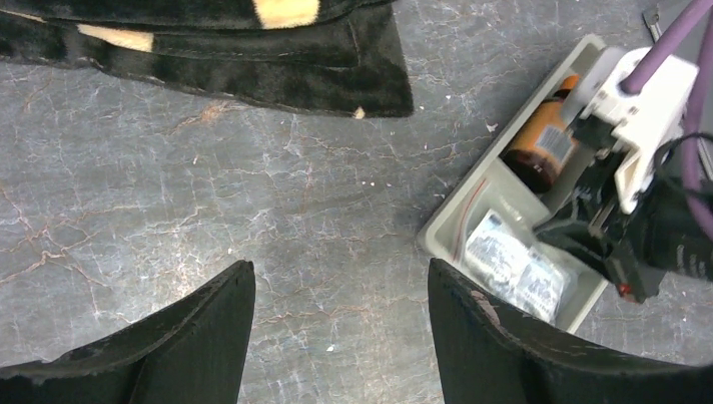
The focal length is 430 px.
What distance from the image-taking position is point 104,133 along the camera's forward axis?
305mm

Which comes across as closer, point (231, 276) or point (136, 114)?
point (231, 276)

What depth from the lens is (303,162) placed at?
0.337 m

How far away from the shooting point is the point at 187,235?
1.025 feet

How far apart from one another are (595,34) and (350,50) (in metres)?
0.239

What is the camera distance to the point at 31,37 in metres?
0.292

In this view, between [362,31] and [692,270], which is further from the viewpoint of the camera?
[362,31]

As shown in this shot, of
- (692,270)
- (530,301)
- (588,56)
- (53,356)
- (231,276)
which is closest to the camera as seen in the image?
(231,276)

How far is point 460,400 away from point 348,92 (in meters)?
0.274

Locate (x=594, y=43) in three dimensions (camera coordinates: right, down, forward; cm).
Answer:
(20.7, -13.8, 38.4)

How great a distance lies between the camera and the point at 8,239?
0.936 ft

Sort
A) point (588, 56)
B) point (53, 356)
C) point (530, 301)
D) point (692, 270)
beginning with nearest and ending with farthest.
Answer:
point (692, 270), point (53, 356), point (530, 301), point (588, 56)

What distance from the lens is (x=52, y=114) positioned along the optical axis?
11.76 inches

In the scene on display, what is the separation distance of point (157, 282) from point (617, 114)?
0.301m

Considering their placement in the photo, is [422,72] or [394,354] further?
[422,72]

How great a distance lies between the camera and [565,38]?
0.402 meters

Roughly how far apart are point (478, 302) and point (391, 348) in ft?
0.832

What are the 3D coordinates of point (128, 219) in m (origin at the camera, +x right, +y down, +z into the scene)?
(-0.163, 0.012, 0.304)

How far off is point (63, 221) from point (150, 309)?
0.086 m

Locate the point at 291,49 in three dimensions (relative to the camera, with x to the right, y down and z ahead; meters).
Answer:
(-0.048, -0.112, 0.322)

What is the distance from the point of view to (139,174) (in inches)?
12.14

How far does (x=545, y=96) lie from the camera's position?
354 millimetres

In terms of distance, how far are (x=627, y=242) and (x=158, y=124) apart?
1.041 ft
